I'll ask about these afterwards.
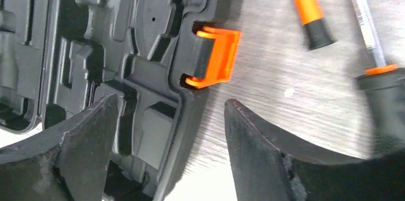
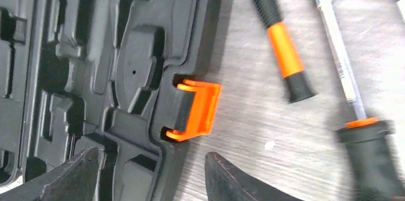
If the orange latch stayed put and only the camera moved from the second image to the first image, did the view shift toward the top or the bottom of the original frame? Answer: the bottom
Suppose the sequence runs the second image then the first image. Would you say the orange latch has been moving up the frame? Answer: yes
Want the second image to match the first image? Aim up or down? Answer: down
